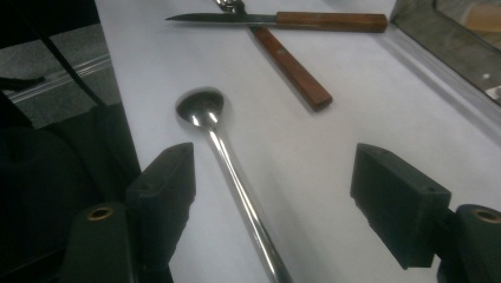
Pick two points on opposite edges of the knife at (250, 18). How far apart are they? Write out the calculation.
Actual size ≈ 20.0 cm
Opposite edges: (172, 16), (386, 23)
Apparent size = √((386 − 172)² + (23 − 16)²) = 214 px
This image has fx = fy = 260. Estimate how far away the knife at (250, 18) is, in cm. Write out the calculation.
Distance from the camera = focal length × actual size / apparent size = 260 × 20.0 / 214 = 24.3 cm
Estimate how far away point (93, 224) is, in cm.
6.1
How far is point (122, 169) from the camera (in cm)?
22.8
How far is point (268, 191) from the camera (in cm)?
16.6
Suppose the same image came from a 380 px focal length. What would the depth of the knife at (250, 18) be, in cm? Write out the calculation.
Distance from the camera = focal length × actual size / apparent size = 380 × 20.0 / 214 = 35.5 cm
